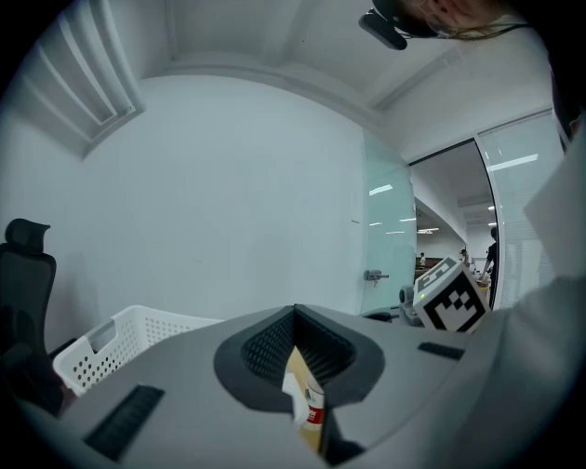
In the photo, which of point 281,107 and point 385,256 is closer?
point 281,107

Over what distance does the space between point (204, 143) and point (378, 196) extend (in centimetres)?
142.1

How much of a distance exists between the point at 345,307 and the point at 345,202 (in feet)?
2.73

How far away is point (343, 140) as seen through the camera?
1.10 m

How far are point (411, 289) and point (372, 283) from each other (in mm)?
1101

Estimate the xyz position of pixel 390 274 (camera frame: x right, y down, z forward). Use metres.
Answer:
(0.921, 0.384, 1.146)

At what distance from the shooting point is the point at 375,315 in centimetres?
17.9

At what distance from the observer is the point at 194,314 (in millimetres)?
640

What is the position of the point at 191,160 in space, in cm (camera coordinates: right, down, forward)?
(-61.3, -44.6, 68.2)

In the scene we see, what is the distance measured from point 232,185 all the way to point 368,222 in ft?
3.47

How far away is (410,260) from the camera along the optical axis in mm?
1275

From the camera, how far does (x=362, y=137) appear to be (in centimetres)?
120.9

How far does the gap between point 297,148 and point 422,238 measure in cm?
526.2

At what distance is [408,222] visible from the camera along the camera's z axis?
128.8cm

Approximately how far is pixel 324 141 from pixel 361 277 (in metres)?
1.16

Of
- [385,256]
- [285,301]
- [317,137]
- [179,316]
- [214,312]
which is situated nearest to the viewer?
[179,316]

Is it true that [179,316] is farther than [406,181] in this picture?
No

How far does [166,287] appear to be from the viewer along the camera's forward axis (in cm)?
60.0

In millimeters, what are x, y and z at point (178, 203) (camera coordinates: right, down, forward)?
(-644, -176, 652)

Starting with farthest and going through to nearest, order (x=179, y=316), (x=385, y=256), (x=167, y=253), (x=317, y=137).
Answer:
(x=385, y=256) > (x=317, y=137) > (x=167, y=253) > (x=179, y=316)

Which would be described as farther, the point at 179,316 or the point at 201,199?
the point at 201,199

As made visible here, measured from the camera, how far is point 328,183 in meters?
1.00

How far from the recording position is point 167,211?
63.0 centimetres
